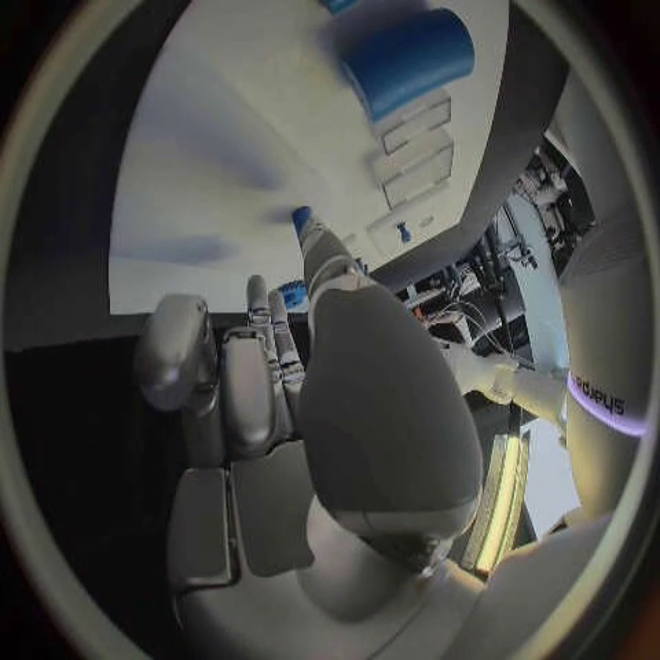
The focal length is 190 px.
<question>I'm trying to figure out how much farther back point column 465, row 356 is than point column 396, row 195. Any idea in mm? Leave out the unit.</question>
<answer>252</answer>
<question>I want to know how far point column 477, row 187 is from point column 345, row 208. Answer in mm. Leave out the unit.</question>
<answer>223</answer>
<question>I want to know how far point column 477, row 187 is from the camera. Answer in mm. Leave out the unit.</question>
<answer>191</answer>
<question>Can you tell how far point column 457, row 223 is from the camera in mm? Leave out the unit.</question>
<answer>288</answer>
